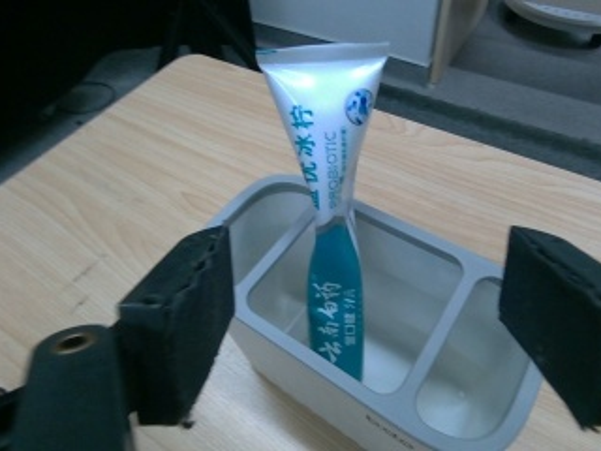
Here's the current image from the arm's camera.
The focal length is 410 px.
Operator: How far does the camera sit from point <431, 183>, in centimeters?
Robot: 34.6 centimeters
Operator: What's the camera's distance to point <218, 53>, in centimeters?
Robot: 140.1 centimeters
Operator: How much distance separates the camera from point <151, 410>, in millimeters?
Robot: 69 millimeters
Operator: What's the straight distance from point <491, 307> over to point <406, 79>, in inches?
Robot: 55.0 inches
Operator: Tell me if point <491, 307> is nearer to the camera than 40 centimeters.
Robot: yep
